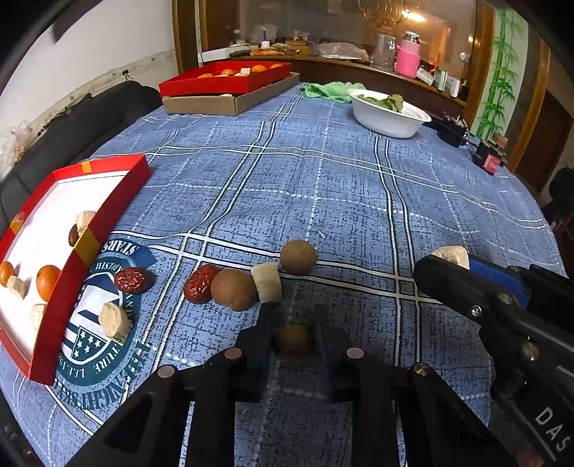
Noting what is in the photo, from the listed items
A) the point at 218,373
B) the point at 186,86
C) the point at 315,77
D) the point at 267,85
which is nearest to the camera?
the point at 218,373

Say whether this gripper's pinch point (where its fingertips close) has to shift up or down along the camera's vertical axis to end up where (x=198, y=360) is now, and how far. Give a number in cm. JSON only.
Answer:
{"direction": "down", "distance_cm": 2.6}

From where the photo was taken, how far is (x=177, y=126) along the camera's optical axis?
306 mm

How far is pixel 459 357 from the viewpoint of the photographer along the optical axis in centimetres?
10.6

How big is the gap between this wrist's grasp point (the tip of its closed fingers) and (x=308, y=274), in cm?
2.9

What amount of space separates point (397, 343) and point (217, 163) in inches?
9.56

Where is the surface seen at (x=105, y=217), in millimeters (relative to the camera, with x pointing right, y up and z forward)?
(-175, 36, 156)

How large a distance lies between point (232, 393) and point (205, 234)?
12.2cm

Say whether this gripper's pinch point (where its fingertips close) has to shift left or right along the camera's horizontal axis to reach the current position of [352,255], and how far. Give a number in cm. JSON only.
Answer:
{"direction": "right", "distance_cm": 4.6}

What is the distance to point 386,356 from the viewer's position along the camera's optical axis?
113mm

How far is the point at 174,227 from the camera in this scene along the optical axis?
170 mm

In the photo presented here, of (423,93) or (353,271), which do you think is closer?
(353,271)

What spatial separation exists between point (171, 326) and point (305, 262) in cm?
9.5

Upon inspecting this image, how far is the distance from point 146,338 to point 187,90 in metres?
0.46

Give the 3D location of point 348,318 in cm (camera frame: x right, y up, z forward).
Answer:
(3.7, -3.9, 12.9)

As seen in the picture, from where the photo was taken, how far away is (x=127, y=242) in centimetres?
15.9

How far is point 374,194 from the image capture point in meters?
0.20

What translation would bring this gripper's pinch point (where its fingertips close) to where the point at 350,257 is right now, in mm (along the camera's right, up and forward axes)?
(44, 33, 24)

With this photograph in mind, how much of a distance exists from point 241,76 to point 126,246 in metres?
0.34

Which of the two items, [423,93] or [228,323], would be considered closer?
[228,323]

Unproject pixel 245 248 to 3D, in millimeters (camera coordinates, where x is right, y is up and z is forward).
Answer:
(-31, 4, 156)

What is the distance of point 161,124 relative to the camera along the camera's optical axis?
12.74 inches

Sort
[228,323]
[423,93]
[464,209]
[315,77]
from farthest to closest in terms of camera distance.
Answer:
[315,77] → [423,93] → [464,209] → [228,323]

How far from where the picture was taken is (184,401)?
0.205ft

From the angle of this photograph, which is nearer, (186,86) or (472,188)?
(472,188)

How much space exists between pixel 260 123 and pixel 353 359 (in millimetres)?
328

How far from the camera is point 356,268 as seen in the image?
0.487 ft
